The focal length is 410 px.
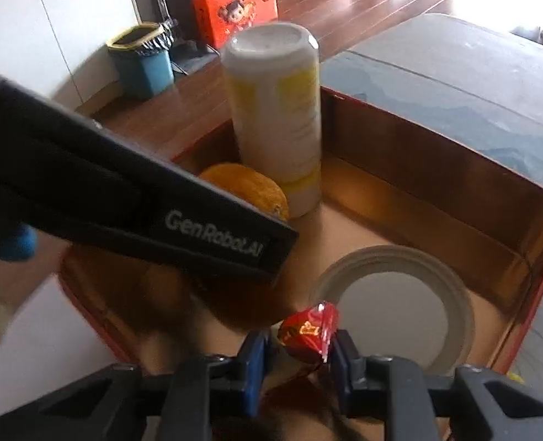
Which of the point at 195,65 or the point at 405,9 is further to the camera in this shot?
the point at 405,9

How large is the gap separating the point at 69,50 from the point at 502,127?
175.7 cm

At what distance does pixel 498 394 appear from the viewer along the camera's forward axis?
2.94 inches

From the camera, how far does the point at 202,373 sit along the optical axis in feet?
0.29

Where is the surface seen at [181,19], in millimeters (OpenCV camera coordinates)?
(-482, -1054, 1943)

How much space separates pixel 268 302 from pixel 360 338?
0.205 ft

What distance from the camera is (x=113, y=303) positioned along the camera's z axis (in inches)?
8.63

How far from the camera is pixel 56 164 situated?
7.2 cm

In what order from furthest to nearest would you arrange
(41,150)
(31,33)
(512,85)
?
1. (31,33)
2. (512,85)
3. (41,150)

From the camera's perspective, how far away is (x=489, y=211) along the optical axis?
8.25 inches

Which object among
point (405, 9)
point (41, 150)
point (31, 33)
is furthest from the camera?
point (405, 9)

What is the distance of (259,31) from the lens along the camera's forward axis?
19.1 cm

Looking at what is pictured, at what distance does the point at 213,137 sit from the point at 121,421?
17.3 centimetres

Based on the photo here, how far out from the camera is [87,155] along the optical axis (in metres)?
0.07

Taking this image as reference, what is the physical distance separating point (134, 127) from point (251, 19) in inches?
37.44

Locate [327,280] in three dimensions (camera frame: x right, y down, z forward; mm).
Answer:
(27, 29, 195)

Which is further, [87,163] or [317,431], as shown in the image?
[317,431]

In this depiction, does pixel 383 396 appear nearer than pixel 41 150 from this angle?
No

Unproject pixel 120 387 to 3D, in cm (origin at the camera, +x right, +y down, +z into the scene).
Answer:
(-3.4, 3.6, 8.1)

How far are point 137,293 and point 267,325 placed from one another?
81mm

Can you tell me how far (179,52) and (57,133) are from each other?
2109 mm

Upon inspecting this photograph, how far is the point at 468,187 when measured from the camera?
0.21 meters

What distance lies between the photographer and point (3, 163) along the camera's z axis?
67 mm
